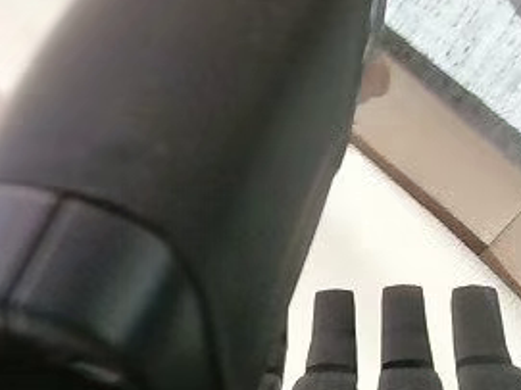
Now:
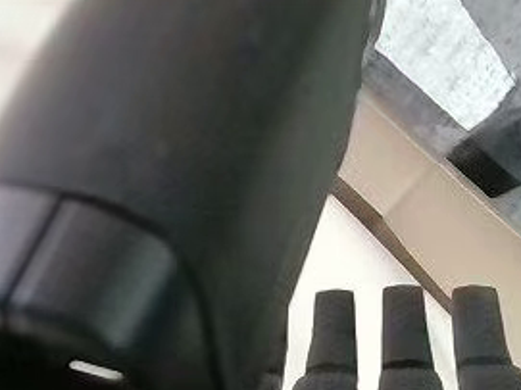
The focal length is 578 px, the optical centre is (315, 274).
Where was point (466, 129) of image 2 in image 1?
out of view
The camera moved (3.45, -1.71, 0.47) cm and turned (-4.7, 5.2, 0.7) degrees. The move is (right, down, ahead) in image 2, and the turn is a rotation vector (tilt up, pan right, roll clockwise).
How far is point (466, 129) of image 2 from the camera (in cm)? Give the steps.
In image 1: out of view, so can't triangulate
Depth ≈ 58.3 cm
